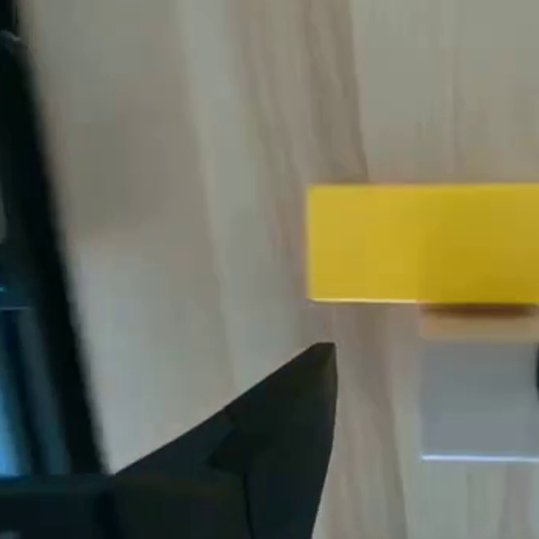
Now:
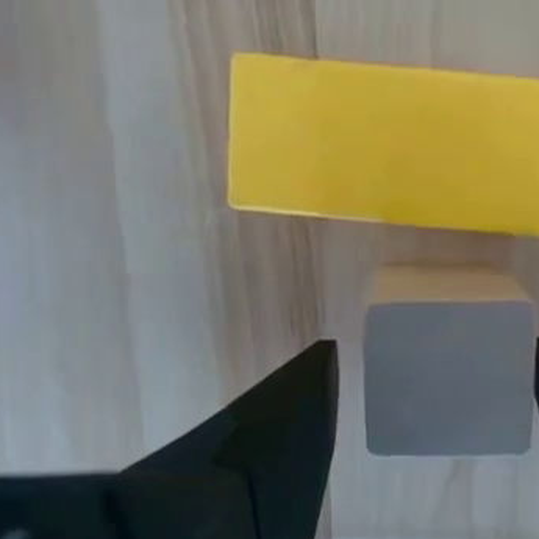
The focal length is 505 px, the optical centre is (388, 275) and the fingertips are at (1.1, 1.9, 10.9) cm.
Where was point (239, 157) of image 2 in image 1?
[317, 263]
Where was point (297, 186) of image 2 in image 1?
[362, 281]
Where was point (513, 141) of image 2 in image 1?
[526, 232]
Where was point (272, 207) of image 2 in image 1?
[343, 297]
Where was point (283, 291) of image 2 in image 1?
[356, 362]
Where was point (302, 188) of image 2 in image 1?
[366, 282]
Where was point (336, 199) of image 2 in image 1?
[392, 287]
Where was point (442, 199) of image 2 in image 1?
[475, 281]
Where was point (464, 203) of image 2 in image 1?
[492, 283]
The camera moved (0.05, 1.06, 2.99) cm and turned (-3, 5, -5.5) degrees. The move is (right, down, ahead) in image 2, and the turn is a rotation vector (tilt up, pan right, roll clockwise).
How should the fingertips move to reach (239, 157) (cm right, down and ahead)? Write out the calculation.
Same point in image 1: (317, 263)
Lens distortion: small
Without the rotation = (317, 263) rotated by (3, -5, 5.5) degrees = (274, 227)
Parallax in y = 227 - 157 = 70 px
Pixels from centre = 227 - 275 = -48 px
Depth = (focal length * move down - pixels from centre * move ahead) / parallax = (505 * 1.06 - (-48) * 2.99) / 70 = (535.3 - (-143.52)) / 70 = 678.82 / 70 = 9.7 cm
Right of the camera = (x - centre x) * depth / focal length = (239 - 388) * 9.7 / 505 = -2.9 cm
Down from the camera = (y - centre y) * depth / focal length = (157 - 275) * 9.7 / 505 = -2.3 cm
From the fingertips = (right, down, depth) - fingertips = (-2.9, -2.3, 9.7) - (1.1, 1.9, 10.9) = (-4.0, -4.2, -1.2) cm
Between the fingers? no
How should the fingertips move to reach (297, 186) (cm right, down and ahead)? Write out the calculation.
Same point in image 1: (362, 281)
Lens distortion: small
Without the rotation = (362, 281) rotated by (3, -5, 5.5) degrees = (318, 250)
Parallax in y = 250 - 186 = 64 px
Pixels from centre = 250 - 275 = -25 px
Depth = (focal length * move down - pixels from centre * move ahead) / parallax = (505 * 1.06 - (-25) * 2.99) / 64 = (535.3 - (-74.75)) / 64 = 610.05 / 64 = 9.5 cm
Right of the camera = (x - centre x) * depth / focal length = (297 - 388) * 9.5 / 505 = -1.7 cm
Down from the camera = (y - centre y) * depth / focal length = (186 - 275) * 9.5 / 505 = -1.7 cm
From the fingertips = (right, down, depth) - fingertips = (-1.7, -1.7, 9.5) - (1.1, 1.9, 10.9) = (-2.8, -3.6, -1.4) cm
Between the fingers? no
